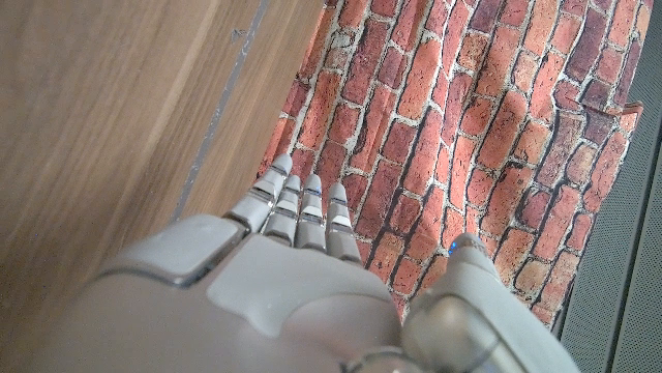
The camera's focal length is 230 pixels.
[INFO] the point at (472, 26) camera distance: 608 mm
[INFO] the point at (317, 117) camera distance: 572 mm
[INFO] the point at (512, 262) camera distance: 622 mm
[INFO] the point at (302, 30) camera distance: 485 mm
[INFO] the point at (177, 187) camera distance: 251 mm
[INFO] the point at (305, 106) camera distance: 575 mm
